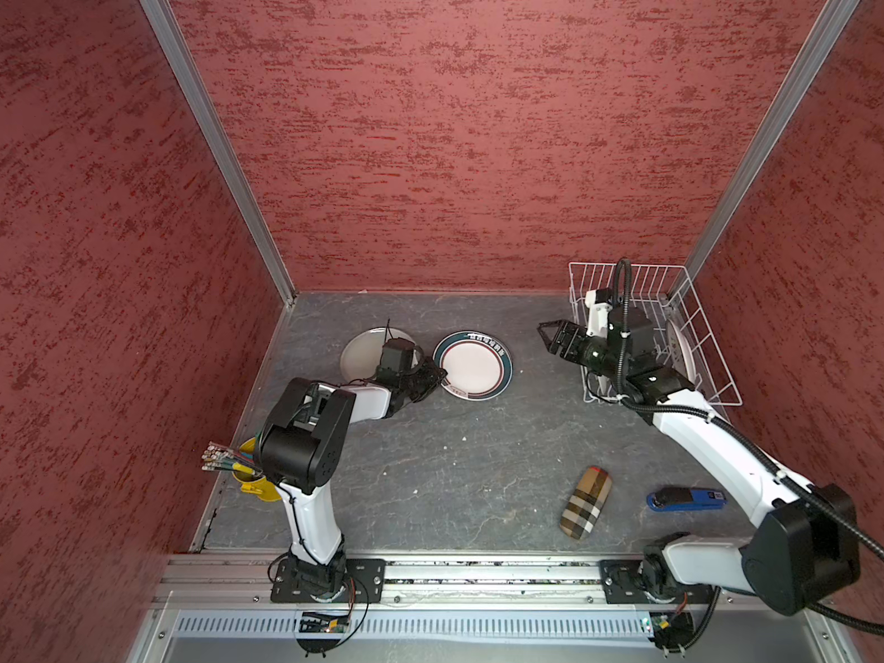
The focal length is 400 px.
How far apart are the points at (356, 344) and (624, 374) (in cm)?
72.0
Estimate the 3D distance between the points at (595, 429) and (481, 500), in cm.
32.4
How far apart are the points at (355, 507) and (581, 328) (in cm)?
58.2
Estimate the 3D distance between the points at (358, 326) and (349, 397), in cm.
65.0
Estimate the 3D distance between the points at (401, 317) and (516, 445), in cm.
50.7
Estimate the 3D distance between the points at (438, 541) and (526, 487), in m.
0.213
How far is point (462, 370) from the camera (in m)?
1.020
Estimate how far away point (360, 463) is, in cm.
90.3
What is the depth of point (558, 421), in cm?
97.8
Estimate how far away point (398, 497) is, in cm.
85.5
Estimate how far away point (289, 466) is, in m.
0.502
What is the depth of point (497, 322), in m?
1.184
